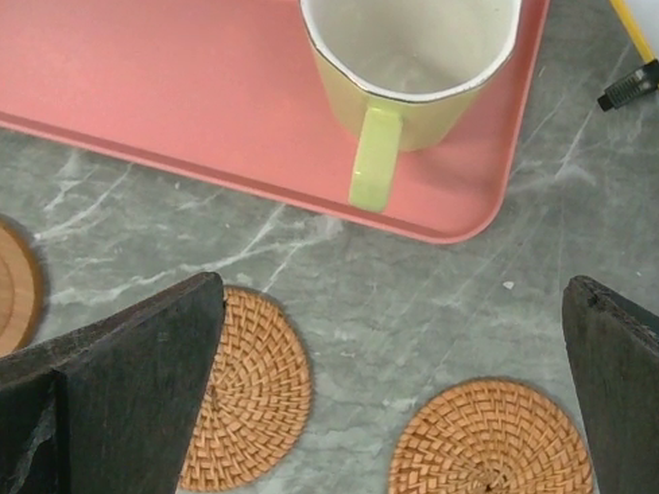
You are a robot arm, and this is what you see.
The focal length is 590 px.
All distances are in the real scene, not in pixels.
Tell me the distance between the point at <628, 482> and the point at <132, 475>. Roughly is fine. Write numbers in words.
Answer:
nine centimetres
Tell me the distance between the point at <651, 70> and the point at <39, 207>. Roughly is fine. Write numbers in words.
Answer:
thirty-three centimetres
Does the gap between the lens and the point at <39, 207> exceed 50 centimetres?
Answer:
nope
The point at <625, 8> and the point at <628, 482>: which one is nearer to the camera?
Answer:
the point at <628, 482>
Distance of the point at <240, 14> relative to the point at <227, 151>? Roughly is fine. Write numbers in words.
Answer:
eight centimetres
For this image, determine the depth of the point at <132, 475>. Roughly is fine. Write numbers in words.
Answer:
eleven centimetres
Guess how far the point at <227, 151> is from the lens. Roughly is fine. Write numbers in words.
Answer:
thirty-two centimetres
